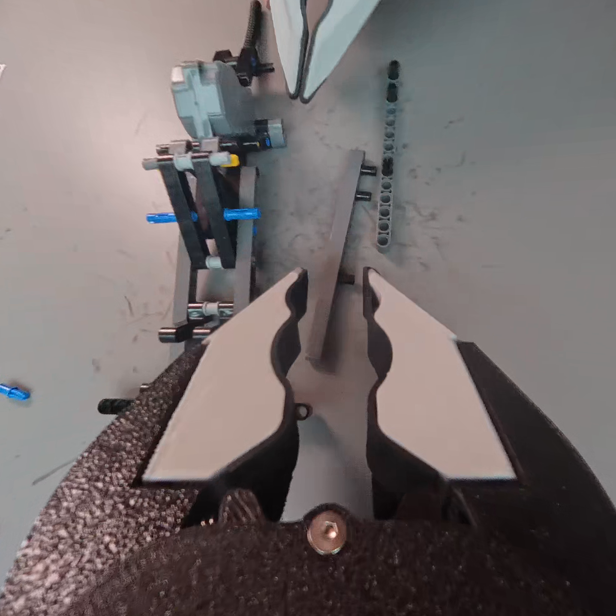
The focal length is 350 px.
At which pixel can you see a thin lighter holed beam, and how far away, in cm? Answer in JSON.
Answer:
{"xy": [387, 171], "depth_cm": 18.1}

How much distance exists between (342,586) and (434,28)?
0.279 m

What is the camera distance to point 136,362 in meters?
0.192

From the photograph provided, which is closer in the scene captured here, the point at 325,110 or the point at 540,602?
the point at 540,602

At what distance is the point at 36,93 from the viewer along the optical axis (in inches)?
10.57

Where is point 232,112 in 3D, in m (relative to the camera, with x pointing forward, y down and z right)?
(0.175, -0.096, -0.036)

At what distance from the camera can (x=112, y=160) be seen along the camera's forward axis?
235mm

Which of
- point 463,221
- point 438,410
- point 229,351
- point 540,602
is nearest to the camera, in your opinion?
point 540,602

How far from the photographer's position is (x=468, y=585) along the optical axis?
4.4 centimetres

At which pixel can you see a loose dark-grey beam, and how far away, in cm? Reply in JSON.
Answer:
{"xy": [336, 255], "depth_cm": 17.9}

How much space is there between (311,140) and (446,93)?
3.27 inches

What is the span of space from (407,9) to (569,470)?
27.4 centimetres

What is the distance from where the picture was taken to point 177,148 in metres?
0.164

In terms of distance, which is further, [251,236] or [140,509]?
[251,236]

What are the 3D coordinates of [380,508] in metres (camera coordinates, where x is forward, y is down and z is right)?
(0.146, 0.086, 0.032)

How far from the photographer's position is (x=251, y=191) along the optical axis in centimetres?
18.1

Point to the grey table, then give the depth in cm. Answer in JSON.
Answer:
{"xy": [530, 166], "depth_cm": 17.2}

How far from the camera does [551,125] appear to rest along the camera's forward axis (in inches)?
6.90

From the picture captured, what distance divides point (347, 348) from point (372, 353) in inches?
2.19

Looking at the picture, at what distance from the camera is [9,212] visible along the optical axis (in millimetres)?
241
